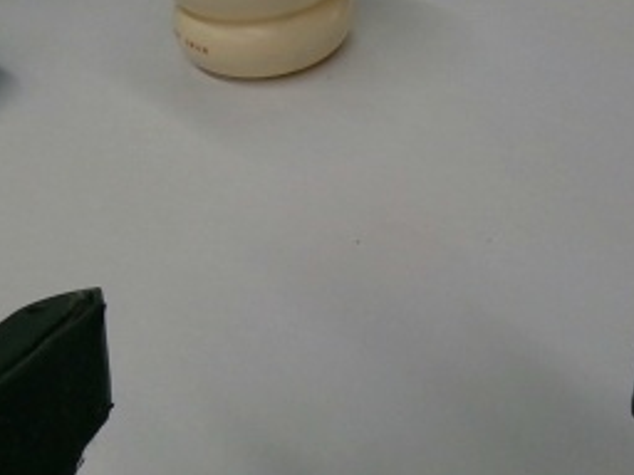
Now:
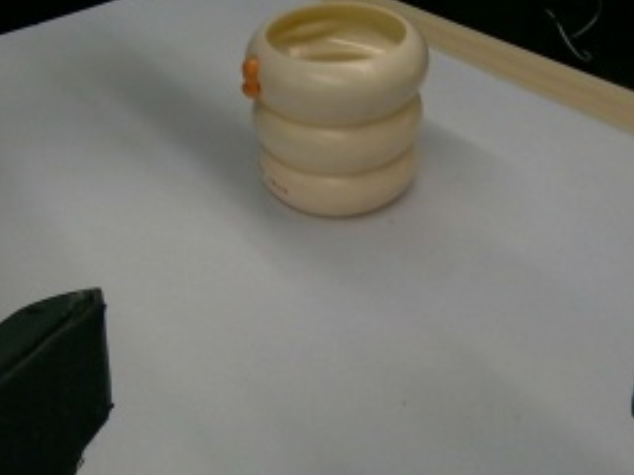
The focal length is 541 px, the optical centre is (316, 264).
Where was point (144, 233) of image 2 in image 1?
[49, 122]
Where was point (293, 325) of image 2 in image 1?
[223, 187]
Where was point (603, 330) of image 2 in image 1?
[572, 153]
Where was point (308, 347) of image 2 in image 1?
[242, 205]
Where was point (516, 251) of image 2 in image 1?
[470, 92]
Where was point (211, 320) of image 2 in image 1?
[128, 193]
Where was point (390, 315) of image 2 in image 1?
[334, 165]
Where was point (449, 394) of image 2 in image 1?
[407, 231]
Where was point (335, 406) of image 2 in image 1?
[277, 259]
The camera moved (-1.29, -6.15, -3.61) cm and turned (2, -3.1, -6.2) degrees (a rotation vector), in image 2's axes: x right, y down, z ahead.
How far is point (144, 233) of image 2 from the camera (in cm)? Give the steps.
In image 1: (49, 122)
Lens distortion: small
Corrected for the turn = (49, 122) rotated by (-2, 3.1, 6.2) degrees = (102, 120)
Parallax in y = 120 − 233 = -113 px
Pixels from centre = 120 − 264 = -144 px
Depth = (focal length × move down − pixels from centre × move ahead) / parallax = (541 × (-6.15) − (-144) × (-3.61)) / (-113) = (-3327.15 − 519.84) / (-113) = -3846.99 / (-113) = 34.0 cm
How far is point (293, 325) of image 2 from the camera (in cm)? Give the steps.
In image 1: (223, 187)
Lens distortion: small
Corrected for the turn = (223, 187) rotated by (-2, 3.1, 6.2) degrees = (261, 199)
Parallax in y = 199 − 325 = -126 px
Pixels from centre = 199 − 264 = -65 px
Depth = (focal length × move down − pixels from centre × move ahead) / parallax = (541 × (-6.15) − (-65) × (-3.61)) / (-126) = (-3327.15 − 234.65) / (-126) = -3561.8 / (-126) = 28.3 cm
